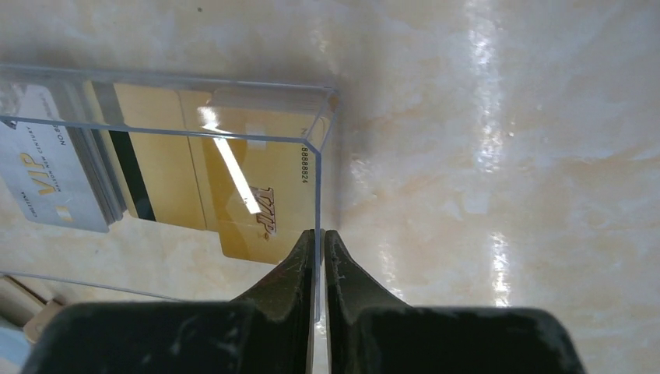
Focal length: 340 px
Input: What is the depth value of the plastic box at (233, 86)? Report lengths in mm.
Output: 167 mm or so.
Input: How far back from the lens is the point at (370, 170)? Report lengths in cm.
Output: Roughly 17.9 cm from the viewpoint.
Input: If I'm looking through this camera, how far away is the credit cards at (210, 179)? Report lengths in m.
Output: The depth is 0.171 m.
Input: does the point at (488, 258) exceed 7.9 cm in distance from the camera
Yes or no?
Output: yes
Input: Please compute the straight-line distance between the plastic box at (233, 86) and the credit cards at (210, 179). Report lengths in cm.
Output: approx 4.8 cm
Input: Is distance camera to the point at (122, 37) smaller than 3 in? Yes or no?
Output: no
